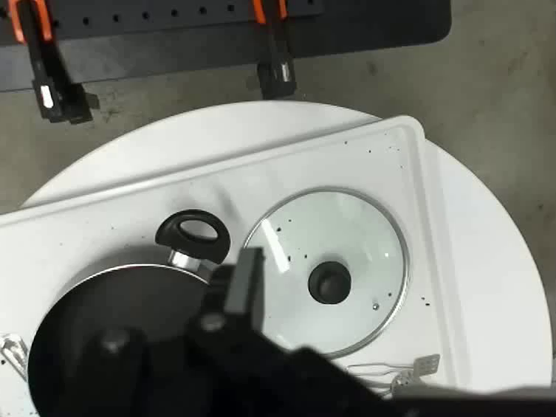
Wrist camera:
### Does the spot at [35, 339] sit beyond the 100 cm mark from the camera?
No.

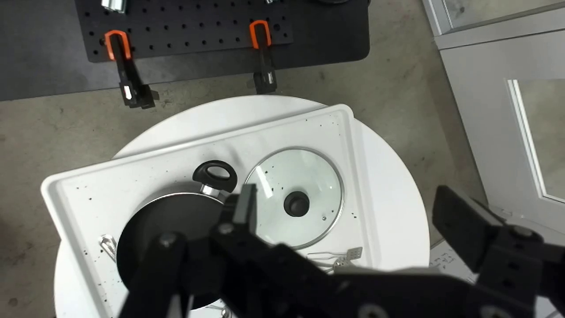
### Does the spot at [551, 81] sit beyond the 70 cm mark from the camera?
Yes.

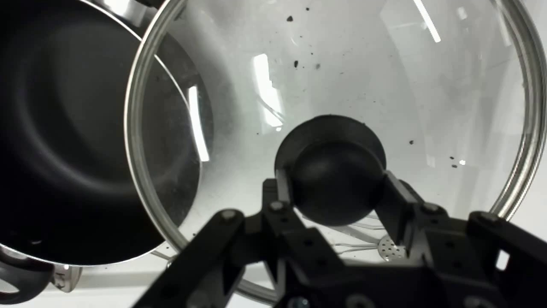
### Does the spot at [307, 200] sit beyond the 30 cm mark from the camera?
No.

